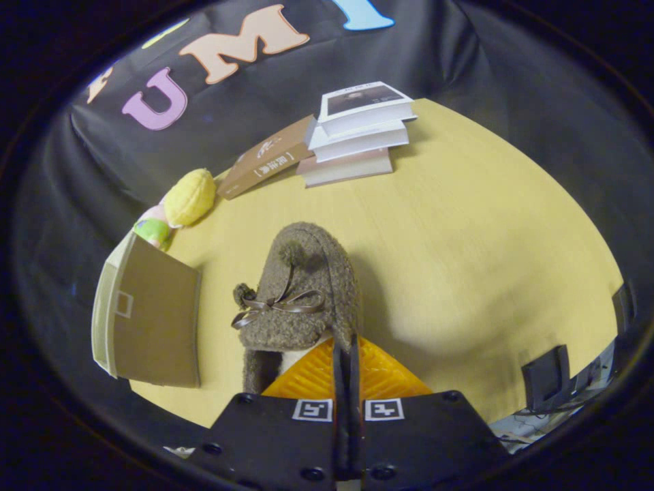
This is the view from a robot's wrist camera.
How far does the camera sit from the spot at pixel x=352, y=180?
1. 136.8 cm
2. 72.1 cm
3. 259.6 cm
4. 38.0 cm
4

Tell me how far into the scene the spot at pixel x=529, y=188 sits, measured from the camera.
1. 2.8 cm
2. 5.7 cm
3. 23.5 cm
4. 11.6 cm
3

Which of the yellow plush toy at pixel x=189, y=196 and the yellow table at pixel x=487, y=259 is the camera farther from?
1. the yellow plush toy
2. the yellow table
1

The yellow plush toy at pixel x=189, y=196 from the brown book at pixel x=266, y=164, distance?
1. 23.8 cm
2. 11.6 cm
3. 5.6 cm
1

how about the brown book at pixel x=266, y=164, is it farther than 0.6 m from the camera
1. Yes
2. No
2

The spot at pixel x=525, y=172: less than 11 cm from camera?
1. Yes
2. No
2

